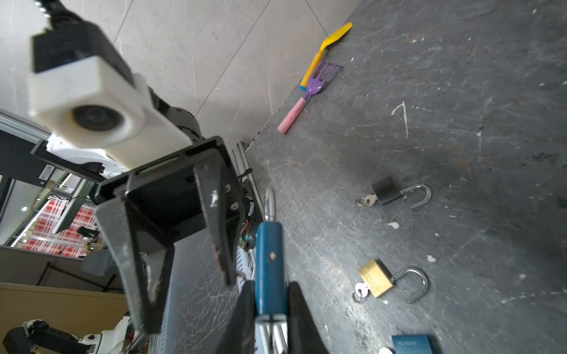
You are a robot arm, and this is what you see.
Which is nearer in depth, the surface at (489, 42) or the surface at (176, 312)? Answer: The surface at (489, 42)
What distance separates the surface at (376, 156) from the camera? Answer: 32.6 centimeters
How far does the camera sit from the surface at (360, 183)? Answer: 32.7 centimeters
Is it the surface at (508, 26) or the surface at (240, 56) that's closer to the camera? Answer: The surface at (508, 26)
